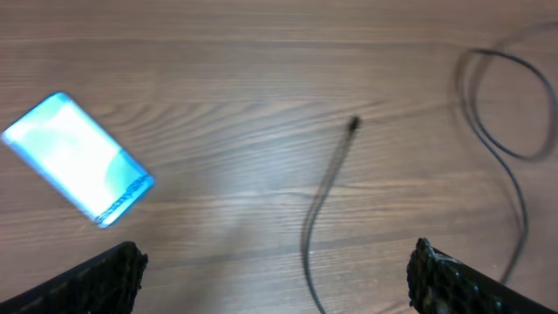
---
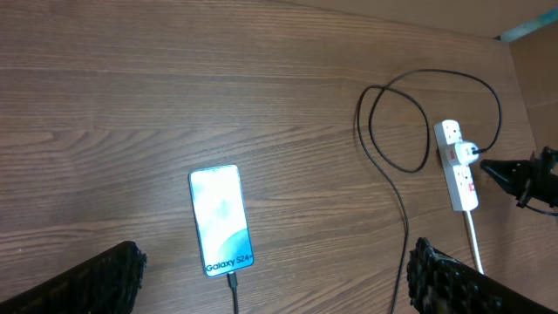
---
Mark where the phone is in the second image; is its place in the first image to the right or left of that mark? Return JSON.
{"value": "left"}

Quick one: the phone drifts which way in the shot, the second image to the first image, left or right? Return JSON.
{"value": "left"}

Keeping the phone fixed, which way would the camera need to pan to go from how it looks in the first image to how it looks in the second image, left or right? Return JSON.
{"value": "left"}

